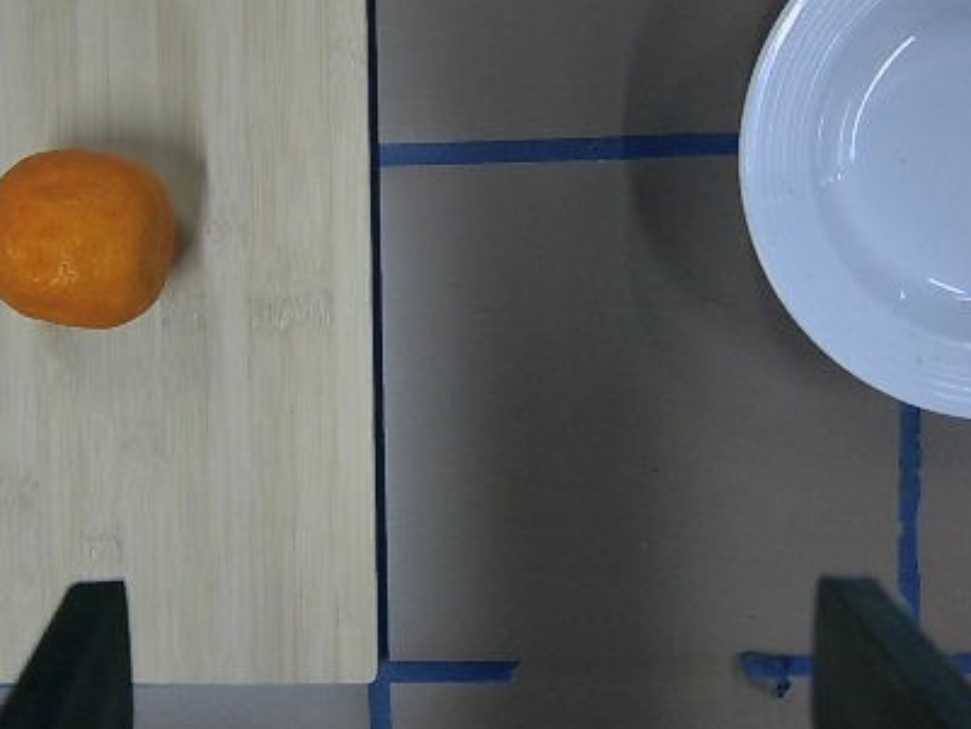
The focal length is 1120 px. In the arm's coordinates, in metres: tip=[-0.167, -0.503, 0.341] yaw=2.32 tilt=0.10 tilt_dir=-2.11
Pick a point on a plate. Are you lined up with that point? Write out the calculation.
Plate: pixel (940, 129)
Where the gripper would land: (431, 319)
Error right in the picture ≈ 0.224 m
Error up in the picture ≈ 0.079 m
Picture right, in the arm's axes = (cos(yaw), sin(yaw)) = (cos(2.32), sin(2.32)) = (-0.681, 0.732)
Picture up, in the arm's axes = (-sin(yaw), cos(yaw)) = (-0.732, -0.681)
Move = error right * picture right + error up * picture up = 0.224 * (-0.681, 0.732) + 0.079 * (-0.732, -0.681) = (-0.210, 0.110) m
Target = tip + move = (-0.167, -0.503) + (-0.210, 0.110) = (-0.377, -0.393) m
Distance to move = sqrt((-0.210)^2 + 0.110^2) = 0.237 m
Lined up (within 0.02 m)? 0.237 >= 0.02, so no
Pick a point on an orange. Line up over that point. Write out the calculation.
Orange: pixel (81, 224)
Where the gripper would land: (431, 319)
Error right in the picture ≈ -0.133 m
Error up in the picture ≈ 0.049 m
Picture right, in the arm's axes = (cos(yaw), sin(yaw)) = (cos(2.32), sin(2.32)) = (-0.681, 0.732)
Picture up, in the arm's axes = (-sin(yaw), cos(yaw)) = (-0.732, -0.681)
Move = error right * picture right + error up * picture up = -0.133 * (-0.681, 0.732) + 0.049 * (-0.732, -0.681) = (0.055, -0.131) m
Target = tip + move = (-0.167, -0.503) + (0.055, -0.131) = (-0.112, -0.634) m
Distance to move = sqrt(0.055^2 + (-0.131)^2) = 0.142 m
Lined up already (within 0.02 m)? 0.142 >= 0.02, so no
